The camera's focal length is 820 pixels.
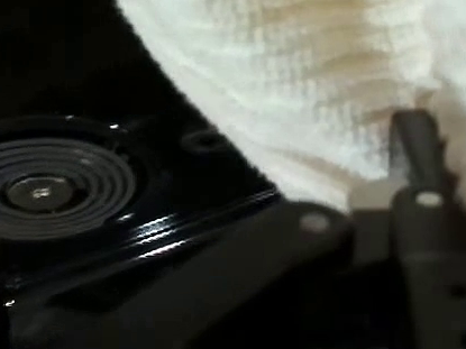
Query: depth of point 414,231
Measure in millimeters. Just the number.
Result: 118
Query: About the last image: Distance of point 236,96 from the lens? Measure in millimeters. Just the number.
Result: 167
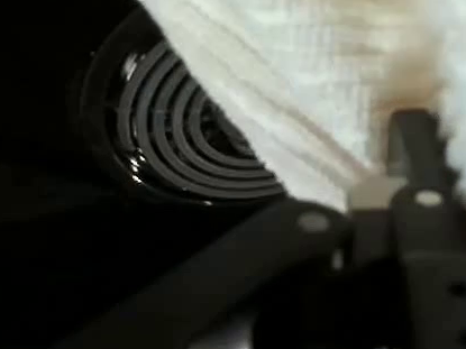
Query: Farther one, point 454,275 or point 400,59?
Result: point 400,59
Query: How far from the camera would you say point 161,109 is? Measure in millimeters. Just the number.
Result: 536
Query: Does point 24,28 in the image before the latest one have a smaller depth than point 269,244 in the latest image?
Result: No
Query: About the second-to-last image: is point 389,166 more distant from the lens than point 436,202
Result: Yes
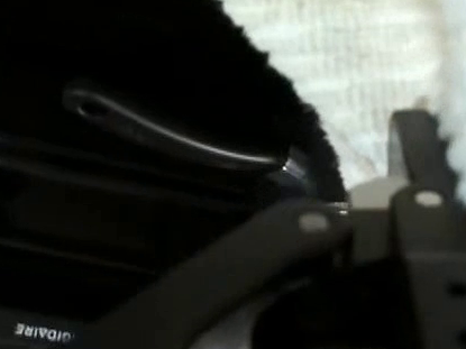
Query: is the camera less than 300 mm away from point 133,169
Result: No
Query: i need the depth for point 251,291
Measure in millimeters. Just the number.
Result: 107
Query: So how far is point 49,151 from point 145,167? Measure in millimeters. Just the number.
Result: 83
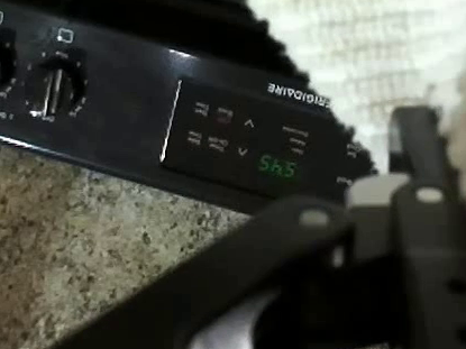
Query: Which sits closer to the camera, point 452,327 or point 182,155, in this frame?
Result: point 452,327
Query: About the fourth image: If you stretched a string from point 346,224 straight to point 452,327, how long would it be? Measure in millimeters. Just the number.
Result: 35
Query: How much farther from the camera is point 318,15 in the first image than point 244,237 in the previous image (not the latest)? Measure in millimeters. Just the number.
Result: 36
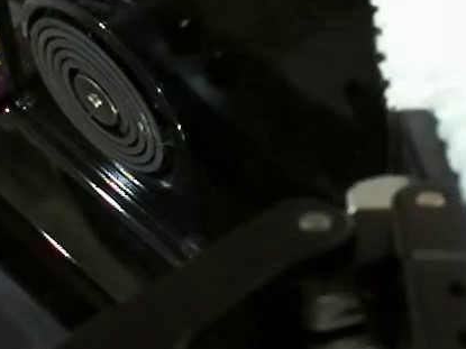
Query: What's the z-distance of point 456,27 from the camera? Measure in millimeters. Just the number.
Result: 141
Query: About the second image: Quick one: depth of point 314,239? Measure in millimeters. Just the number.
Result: 120
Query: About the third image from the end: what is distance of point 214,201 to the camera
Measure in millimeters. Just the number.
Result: 724
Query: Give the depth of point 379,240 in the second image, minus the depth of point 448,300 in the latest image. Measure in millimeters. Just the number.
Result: 24
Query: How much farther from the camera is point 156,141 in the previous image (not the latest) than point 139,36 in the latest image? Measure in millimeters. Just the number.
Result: 100
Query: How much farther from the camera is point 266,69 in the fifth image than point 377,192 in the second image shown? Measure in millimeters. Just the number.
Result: 444
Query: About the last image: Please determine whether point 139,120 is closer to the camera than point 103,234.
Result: Yes
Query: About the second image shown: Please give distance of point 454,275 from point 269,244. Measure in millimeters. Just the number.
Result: 28
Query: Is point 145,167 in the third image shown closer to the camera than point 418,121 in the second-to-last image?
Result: No
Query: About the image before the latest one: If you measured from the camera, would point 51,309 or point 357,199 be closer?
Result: point 357,199
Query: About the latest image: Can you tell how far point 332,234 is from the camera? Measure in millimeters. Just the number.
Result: 121
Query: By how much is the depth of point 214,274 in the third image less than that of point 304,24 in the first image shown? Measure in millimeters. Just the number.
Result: 45
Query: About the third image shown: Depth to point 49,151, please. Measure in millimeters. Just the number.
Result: 718
